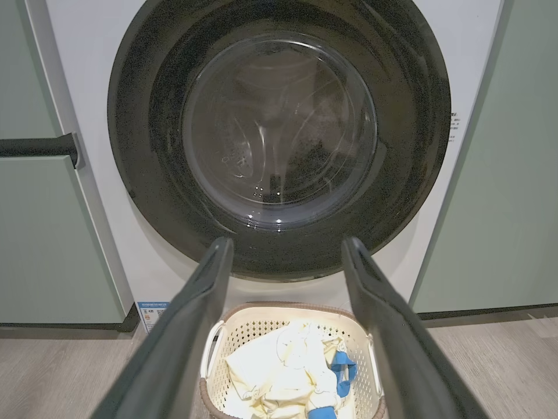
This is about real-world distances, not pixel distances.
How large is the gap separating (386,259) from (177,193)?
0.40 m

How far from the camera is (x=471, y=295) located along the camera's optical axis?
2.052 feet

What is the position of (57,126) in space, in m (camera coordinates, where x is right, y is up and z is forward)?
(-0.322, 0.120, 0.409)

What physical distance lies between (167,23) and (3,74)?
0.795 ft

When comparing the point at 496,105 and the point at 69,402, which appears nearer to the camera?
the point at 496,105

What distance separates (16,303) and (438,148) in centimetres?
85.4

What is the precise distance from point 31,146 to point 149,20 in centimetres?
28.1

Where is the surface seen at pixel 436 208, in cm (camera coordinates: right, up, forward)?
(27.9, 0.1, 49.8)

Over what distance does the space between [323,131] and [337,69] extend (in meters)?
0.09

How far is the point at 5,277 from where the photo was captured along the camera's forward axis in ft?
1.83

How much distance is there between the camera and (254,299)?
60.0cm

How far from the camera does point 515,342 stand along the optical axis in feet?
2.21

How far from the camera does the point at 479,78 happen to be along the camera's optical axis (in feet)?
1.27

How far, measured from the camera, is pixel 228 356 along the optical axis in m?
0.56

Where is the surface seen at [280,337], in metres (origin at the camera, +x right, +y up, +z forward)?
(0.002, -0.252, 0.565)

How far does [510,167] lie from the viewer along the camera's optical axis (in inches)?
18.18

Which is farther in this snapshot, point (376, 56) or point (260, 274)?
point (260, 274)

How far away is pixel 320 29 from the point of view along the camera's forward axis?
0.35 metres

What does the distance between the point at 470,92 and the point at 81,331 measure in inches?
38.45

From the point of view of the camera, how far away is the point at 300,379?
479 millimetres

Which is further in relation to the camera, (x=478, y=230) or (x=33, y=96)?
(x=478, y=230)
